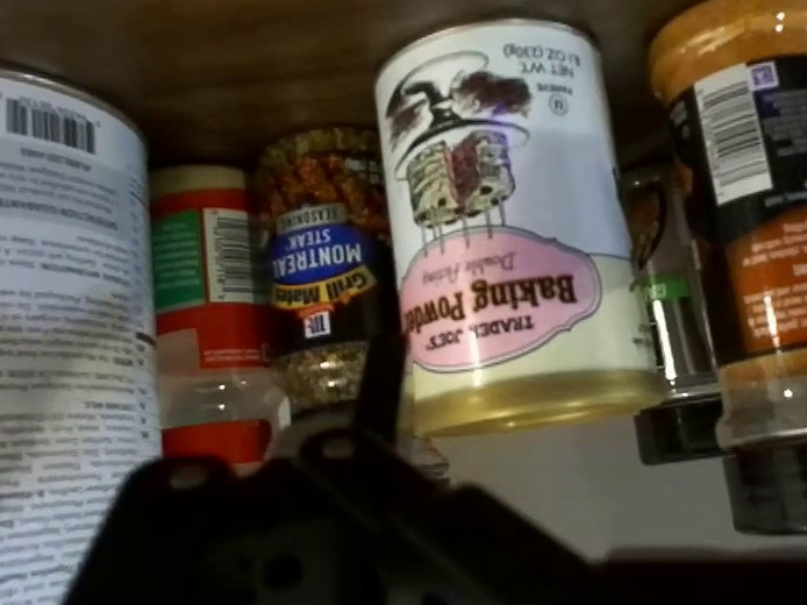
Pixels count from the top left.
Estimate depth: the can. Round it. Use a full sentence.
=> The scene depth at the can is 21 centimeters.
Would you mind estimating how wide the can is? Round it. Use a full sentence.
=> To grasp the can, the gripper must open about 6 centimeters.
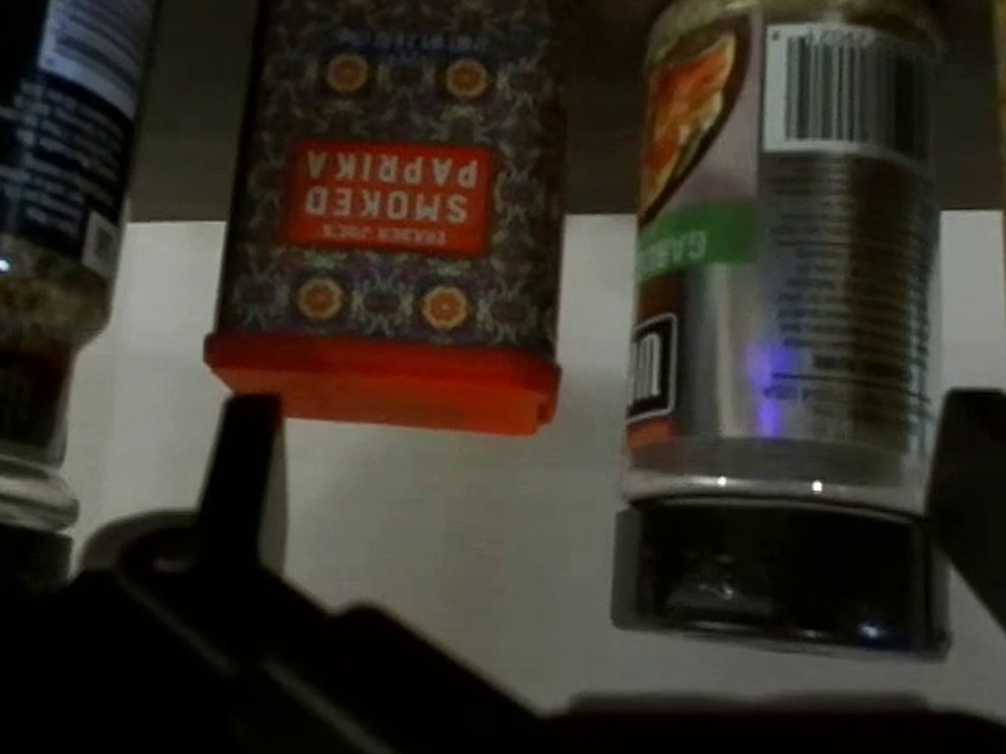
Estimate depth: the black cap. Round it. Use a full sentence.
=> The scene depth at the black cap is 20 centimeters.
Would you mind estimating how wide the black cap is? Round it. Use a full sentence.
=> To grasp the black cap, the gripper must open about 2 centimeters.
